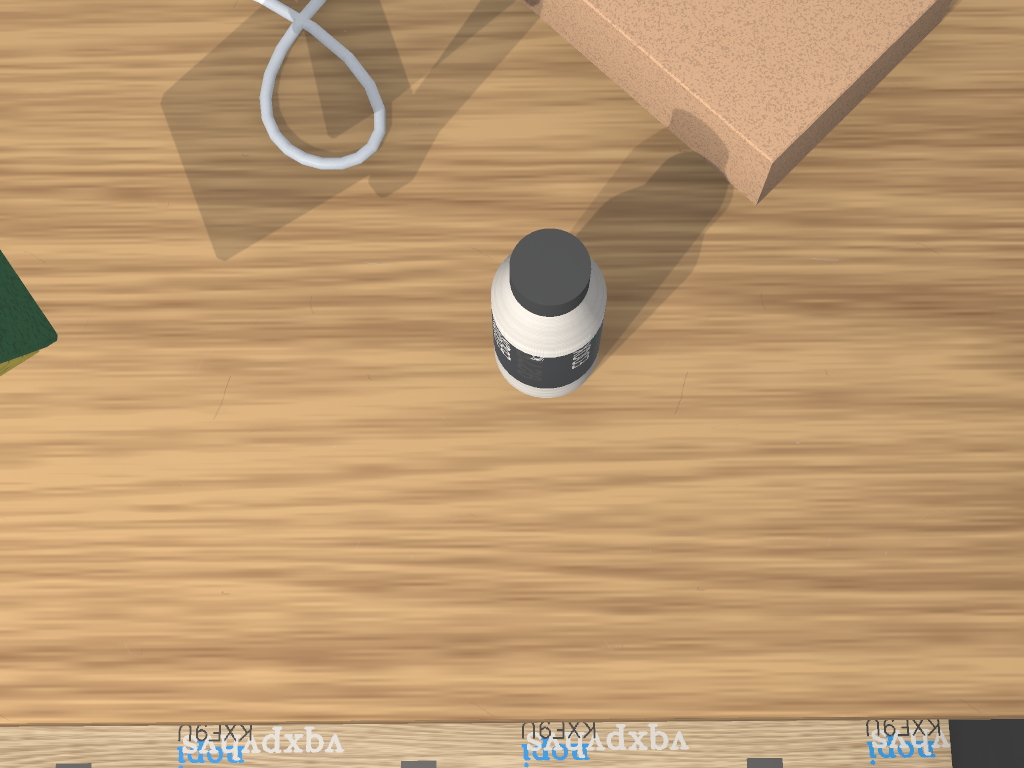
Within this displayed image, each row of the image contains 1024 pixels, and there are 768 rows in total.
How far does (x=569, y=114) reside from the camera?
0.67 metres

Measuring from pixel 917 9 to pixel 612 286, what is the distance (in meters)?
0.17

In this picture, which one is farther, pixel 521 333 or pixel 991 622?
pixel 991 622

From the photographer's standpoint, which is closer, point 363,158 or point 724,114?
point 724,114

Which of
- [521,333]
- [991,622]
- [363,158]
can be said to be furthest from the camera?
[363,158]

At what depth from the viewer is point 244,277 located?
0.65 m

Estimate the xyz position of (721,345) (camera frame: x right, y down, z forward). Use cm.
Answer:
(9.0, -1.7, 64.2)

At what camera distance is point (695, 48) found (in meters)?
0.63

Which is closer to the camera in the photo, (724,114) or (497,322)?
(497,322)

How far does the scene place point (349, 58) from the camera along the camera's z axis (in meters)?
0.68

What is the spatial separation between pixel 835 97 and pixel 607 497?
0.629 feet

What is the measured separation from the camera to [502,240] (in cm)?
65.6

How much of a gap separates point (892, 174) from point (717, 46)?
102mm

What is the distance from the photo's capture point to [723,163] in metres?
0.65

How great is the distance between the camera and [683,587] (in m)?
0.61

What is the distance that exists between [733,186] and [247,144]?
8.56 inches

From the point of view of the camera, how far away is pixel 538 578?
0.62m

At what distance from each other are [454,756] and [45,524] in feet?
3.00

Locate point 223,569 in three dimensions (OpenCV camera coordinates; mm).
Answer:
(-119, 77, 618)

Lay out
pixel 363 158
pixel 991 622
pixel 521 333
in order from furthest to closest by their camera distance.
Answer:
pixel 363 158 → pixel 991 622 → pixel 521 333

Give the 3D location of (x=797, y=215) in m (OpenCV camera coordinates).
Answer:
(0.126, -0.074, 0.658)

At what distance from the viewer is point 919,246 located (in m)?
0.65

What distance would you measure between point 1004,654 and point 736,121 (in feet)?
0.80
